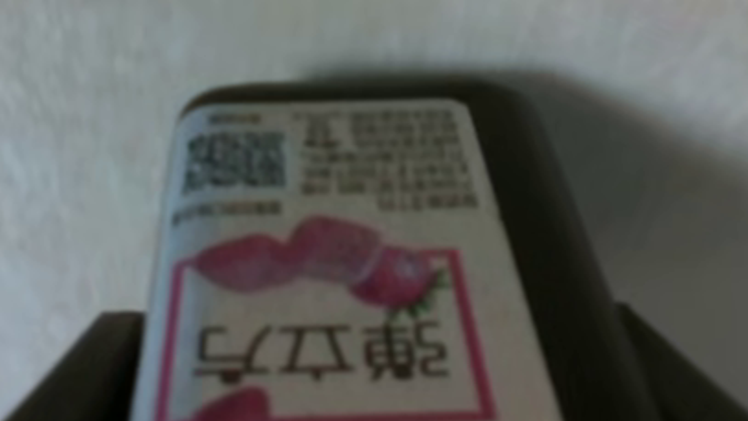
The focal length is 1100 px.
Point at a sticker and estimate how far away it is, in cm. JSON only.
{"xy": [342, 386], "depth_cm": 8.6}
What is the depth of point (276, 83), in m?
0.126
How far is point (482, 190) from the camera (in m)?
0.107
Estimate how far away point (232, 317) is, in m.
0.092
